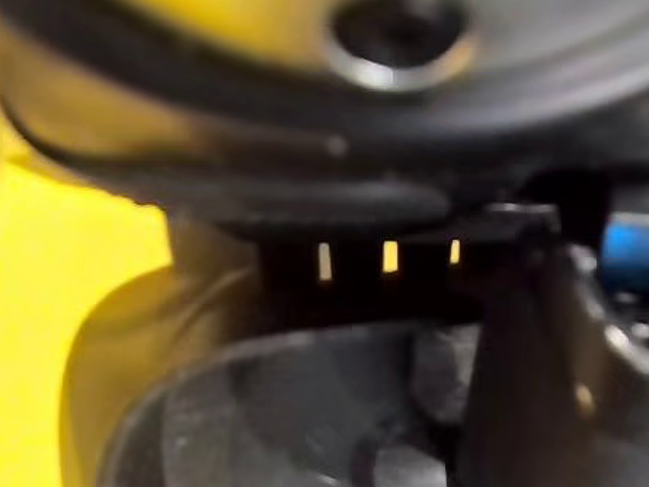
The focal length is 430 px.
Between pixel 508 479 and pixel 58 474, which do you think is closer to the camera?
pixel 508 479

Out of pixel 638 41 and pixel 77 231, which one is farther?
pixel 77 231

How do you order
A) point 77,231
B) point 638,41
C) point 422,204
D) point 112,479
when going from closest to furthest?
point 638,41, point 422,204, point 112,479, point 77,231

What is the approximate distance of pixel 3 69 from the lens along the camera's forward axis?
0.058m

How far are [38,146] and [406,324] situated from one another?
0.061 meters

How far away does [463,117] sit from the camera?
0.048 meters

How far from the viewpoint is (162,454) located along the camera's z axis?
4.16 inches

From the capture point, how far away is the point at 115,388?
0.338ft

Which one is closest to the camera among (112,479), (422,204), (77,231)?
(422,204)

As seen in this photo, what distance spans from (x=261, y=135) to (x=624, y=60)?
39 millimetres

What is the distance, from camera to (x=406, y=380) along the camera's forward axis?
114 mm

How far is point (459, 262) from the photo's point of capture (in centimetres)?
8.2

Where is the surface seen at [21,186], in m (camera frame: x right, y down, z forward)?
(-0.071, -0.012, 0.118)

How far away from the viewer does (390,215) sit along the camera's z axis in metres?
0.067

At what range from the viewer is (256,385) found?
118 millimetres

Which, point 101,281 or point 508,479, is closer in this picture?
point 508,479

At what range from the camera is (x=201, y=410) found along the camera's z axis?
110 mm

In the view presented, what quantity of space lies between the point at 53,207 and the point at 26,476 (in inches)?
2.63

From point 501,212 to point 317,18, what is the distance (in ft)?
0.129

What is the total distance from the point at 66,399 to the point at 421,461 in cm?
9.4

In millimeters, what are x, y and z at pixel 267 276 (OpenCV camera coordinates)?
(-12, 8, 98)

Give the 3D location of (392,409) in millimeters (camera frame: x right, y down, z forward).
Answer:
(18, 46, 115)

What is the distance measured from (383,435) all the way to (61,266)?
0.094m
